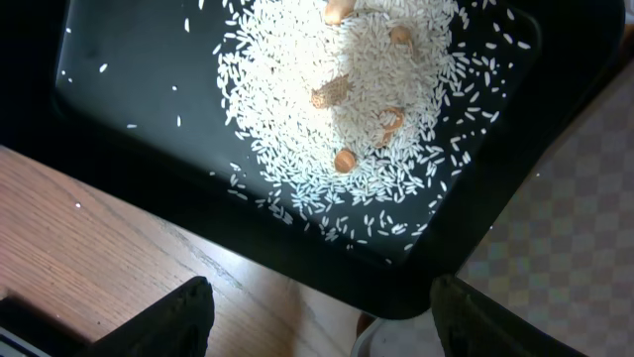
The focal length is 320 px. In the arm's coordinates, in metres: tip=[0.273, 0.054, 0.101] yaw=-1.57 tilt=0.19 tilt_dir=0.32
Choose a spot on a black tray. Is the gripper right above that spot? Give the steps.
Black tray: pixel (159, 179)
Spot straight below the gripper: (329, 186)
Offset right in the picture ≈ -0.104 m
Offset up in the picture ≈ 0.003 m
Picture right, in the arm's axes = (cos(yaw), sin(yaw)) = (cos(-1.57), sin(-1.57)) = (0.001, -1.000)
Picture up, in the arm's axes = (-sin(yaw), cos(yaw)) = (1.000, 0.001)
Move = offset right × picture right + offset up × picture up = -0.104 × (0.001, -1.000) + 0.003 × (1.000, 0.001) = (0.003, 0.104) m
New position = tip + move = (0.273, 0.054) + (0.003, 0.104) = (0.276, 0.158) m
Length of the move = √(0.003² + 0.104²) = 0.104 m
Lined up (within 0.02 m)? 0.104 ≥ 0.02, so no
